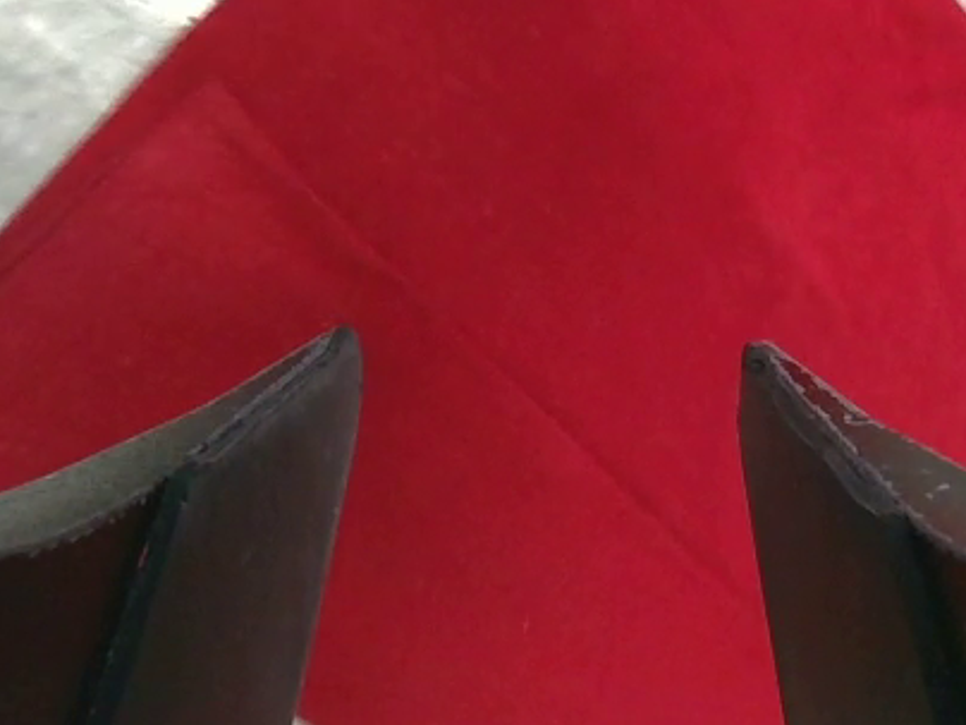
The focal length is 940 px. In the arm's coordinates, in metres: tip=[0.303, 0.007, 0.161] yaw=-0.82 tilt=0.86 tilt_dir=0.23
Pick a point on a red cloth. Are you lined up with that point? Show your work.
Red cloth: at (613, 92)
Spot straight below the gripper: (317, 234)
Error right in the picture ≈ 0.099 m
Error up in the picture ≈ 0.042 m
Picture right, in the arm's axes = (cos(yaw), sin(yaw)) = (cos(-0.82), sin(-0.82)) = (0.682, -0.731)
Picture up, in the arm's axes = (-sin(yaw), cos(yaw)) = (0.731, 0.682)
Move = error right * picture right + error up * picture up = 0.099 * (0.682, -0.731) + 0.042 * (0.731, 0.682) = (0.098, -0.044) m
Goal = tip + move = (0.303, 0.007) + (0.098, -0.044) = (0.401, -0.037) m
Length of the move = sqrt(0.098^2 + (-0.044)^2) = 0.107 m
Lined up (within 0.02 m)? 0.107 >= 0.02, so no
